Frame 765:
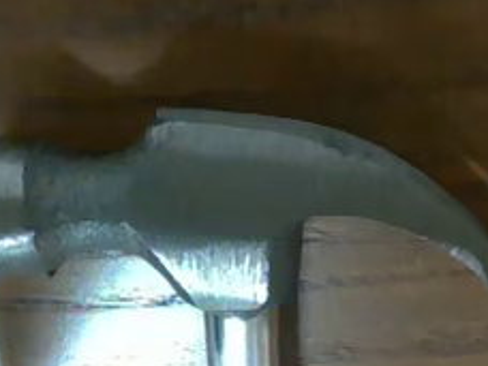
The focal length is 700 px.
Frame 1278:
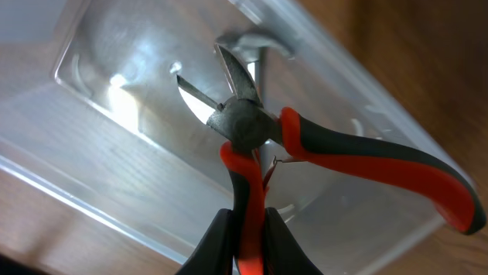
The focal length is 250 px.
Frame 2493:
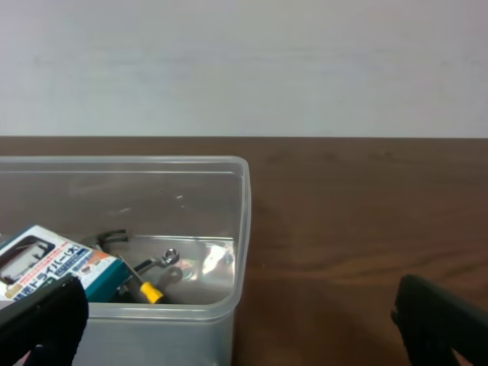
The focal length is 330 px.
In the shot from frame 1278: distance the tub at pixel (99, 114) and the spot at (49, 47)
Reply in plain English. About 70 mm apart.
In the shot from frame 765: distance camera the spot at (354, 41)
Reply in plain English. The depth is 84 mm.
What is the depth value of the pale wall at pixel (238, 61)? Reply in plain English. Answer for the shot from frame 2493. I'd say 562 mm.
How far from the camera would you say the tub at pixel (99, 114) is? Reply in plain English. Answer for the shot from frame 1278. Roughly 249 mm.
